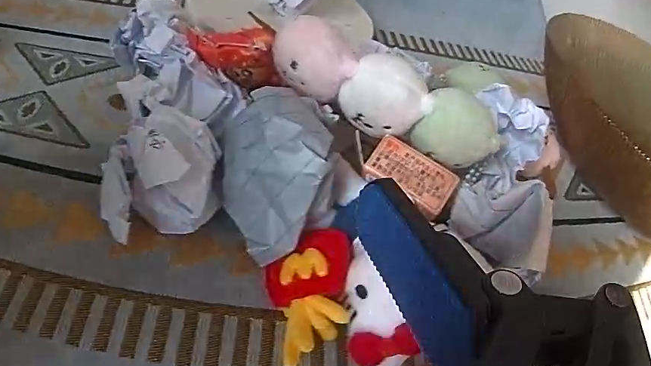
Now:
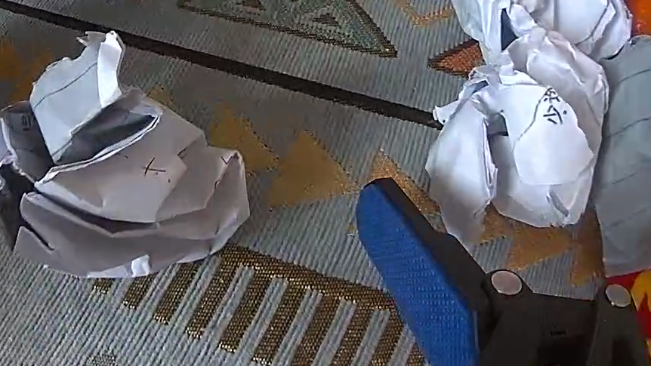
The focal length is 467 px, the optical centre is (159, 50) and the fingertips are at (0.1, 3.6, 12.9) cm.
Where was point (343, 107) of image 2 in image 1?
[50, 176]
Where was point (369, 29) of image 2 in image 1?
[73, 132]
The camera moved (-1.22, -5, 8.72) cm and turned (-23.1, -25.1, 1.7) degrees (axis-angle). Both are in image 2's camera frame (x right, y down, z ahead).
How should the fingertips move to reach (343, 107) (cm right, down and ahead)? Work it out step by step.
In image 1: (50, 176)
Lens distortion: small
Without the rotation = (50, 176) rotated by (23.1, 25.1, -1.7) degrees = (262, -19)
Disparity in y = -19 - 107 = -126 px
Pixels from centre = -19 - 50 = -69 px
Depth = (focal length × move down - pixels from centre × move ahead) / disparity = (467 × (-5) - (-69) × 8.72) / (-126) = (-2335 - (-601.68)) / (-126) = -1733.32 / (-126) = 13.8 cm
Right of the camera ≈ 5.8 cm
Down from the camera ≈ 1.8 cm
Offset = (right, down, depth) - fingertips = (5.8, 1.8, 13.8) - (0.1, 3.6, 12.9) = (5.7, -1.8, 0.9) cm
Is that point where the fingertips would close? no
